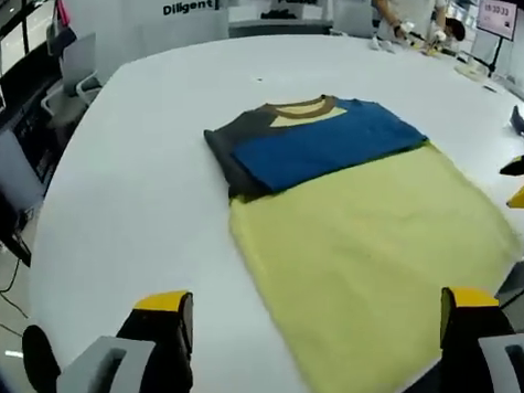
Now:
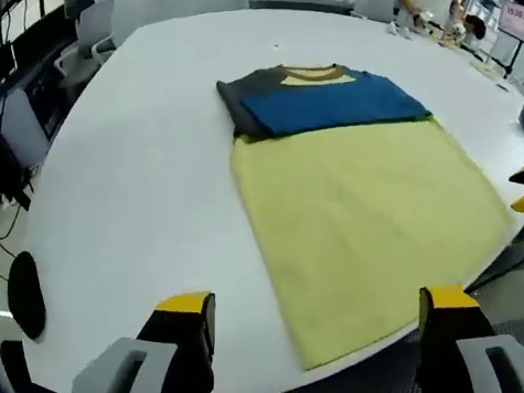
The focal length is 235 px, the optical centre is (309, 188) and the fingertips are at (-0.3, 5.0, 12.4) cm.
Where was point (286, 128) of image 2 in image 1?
[282, 181]
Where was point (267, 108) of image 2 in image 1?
[260, 159]
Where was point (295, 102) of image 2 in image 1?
[287, 147]
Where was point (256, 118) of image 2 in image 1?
[249, 172]
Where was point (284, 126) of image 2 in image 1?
[279, 178]
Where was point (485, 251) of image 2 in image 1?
[496, 272]
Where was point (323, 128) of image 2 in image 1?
[321, 175]
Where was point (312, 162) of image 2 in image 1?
[314, 217]
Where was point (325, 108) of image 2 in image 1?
[320, 150]
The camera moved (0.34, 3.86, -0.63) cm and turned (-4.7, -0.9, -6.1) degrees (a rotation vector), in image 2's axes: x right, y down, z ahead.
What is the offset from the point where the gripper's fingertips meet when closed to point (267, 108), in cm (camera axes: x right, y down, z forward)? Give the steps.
In image 1: (260, 159)
Lens distortion: too large to triangulate
Estimated depth ≈ 29.6 cm
Right of the camera ≈ -5.6 cm
Down from the camera ≈ -10.7 cm
Offset = (right, down, depth) - fingertips = (-5.6, -10.7, 29.6) - (-0.3, 5.0, 12.4) = (-5.3, -15.7, 17.2) cm
Between the fingers? no
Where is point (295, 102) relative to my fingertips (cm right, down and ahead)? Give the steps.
In image 1: (287, 147)
Lens distortion: too large to triangulate
Estimated depth ≈ 32.0 cm
Right of the camera ≈ -2.1 cm
Down from the camera ≈ -12.4 cm
Offset = (right, down, depth) - fingertips = (-2.1, -12.4, 32.0) - (-0.3, 5.0, 12.4) = (-1.8, -17.4, 19.6) cm
Between the fingers? no
